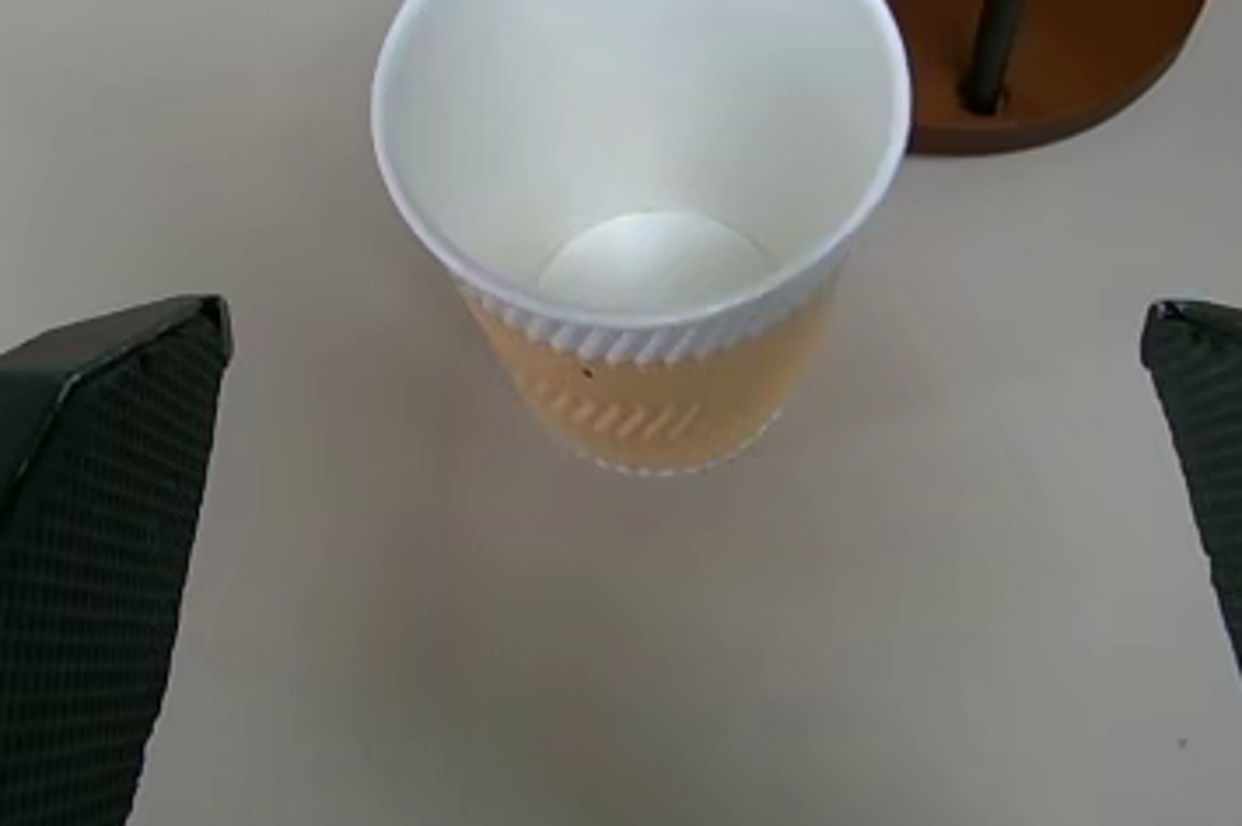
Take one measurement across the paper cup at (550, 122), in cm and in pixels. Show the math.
True size ≈ 6.8 cm
Endpoints: (386, 46), (843, 258)
Size in pixels = √((843 - 386)² + (258 - 46)²) = 504 px
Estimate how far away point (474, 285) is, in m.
0.174
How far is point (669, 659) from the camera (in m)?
0.220
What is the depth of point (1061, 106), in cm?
25.7
